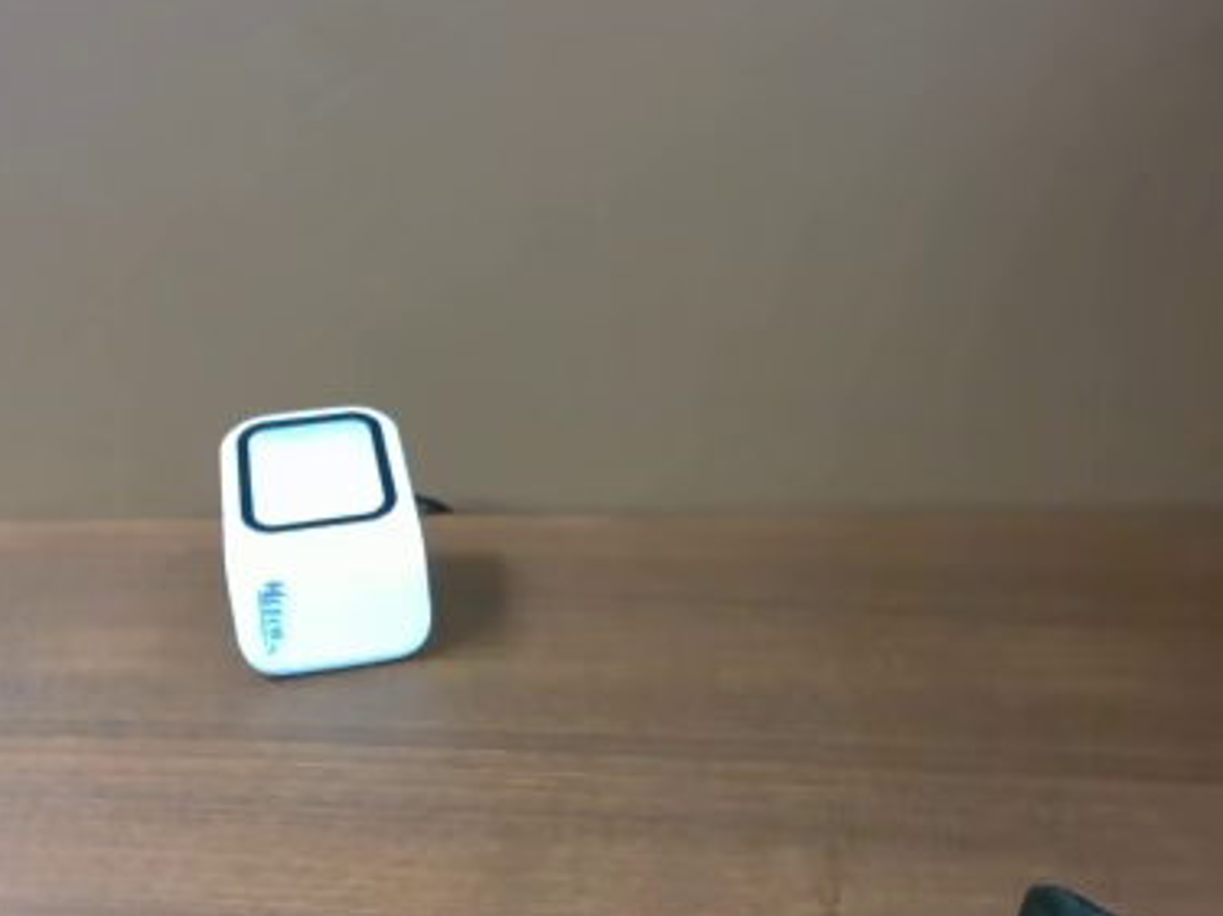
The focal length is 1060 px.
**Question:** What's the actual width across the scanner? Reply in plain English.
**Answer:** Side to side, the width of the scanner is about 3.6 inches.

